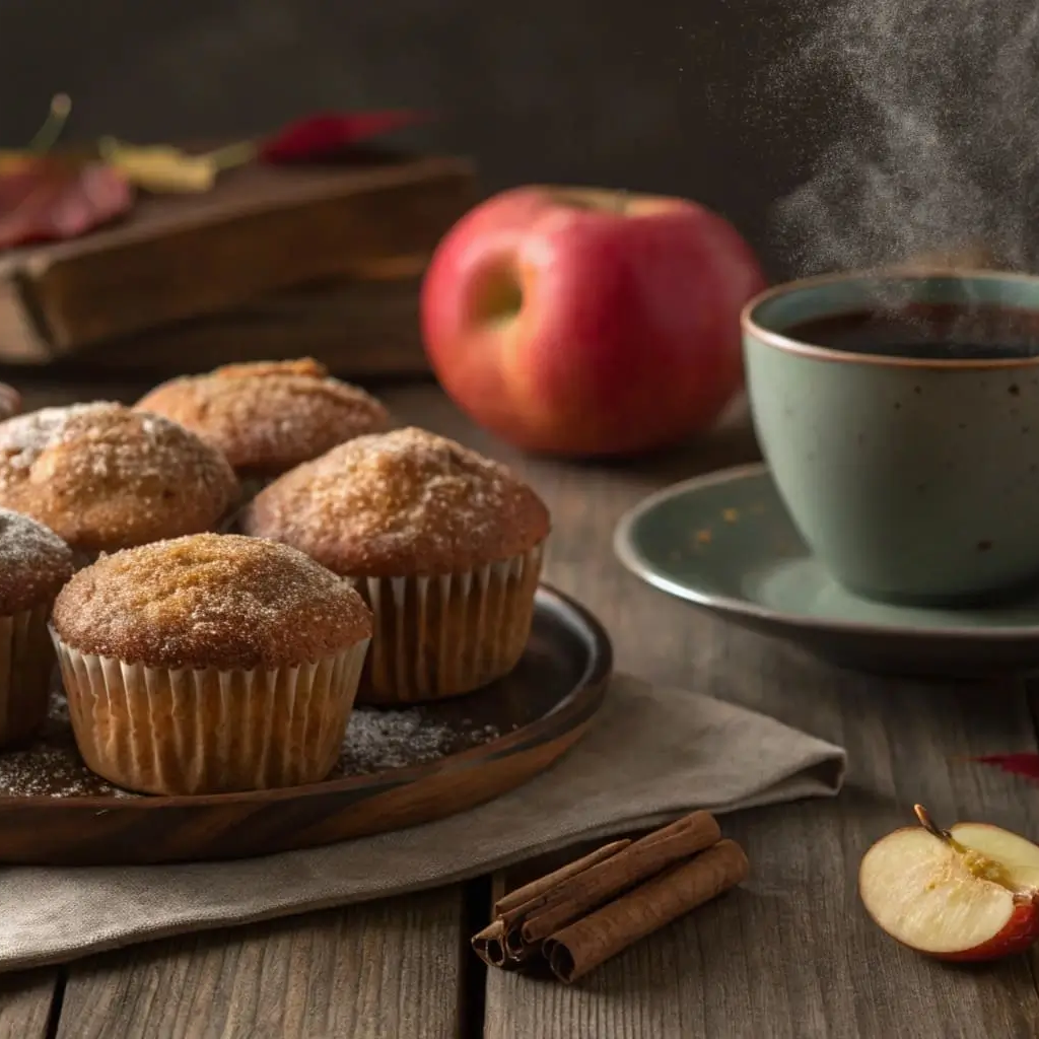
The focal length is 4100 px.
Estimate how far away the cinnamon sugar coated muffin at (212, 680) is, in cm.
87.6
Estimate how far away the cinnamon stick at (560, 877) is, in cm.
83.8
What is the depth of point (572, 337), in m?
1.174
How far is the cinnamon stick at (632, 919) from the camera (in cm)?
84.1
